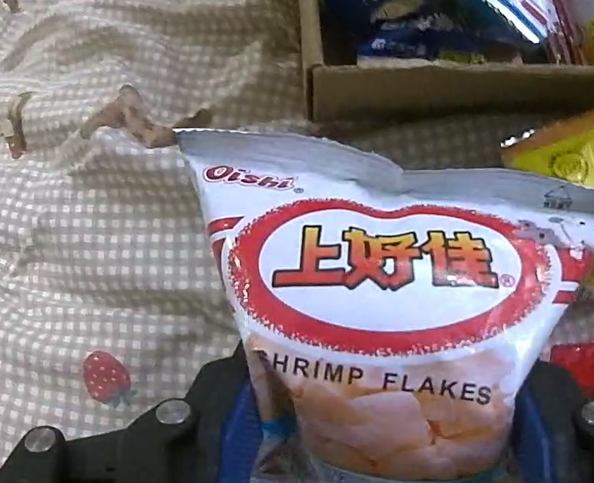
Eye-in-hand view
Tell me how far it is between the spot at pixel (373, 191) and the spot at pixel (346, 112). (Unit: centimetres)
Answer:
10.9
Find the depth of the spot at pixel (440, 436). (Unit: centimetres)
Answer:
8.2
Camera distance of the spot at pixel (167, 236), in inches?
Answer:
8.3
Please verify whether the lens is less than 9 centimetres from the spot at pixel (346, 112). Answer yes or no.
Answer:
No
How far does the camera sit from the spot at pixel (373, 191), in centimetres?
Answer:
10.7
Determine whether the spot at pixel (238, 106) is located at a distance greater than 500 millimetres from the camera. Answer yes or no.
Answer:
No
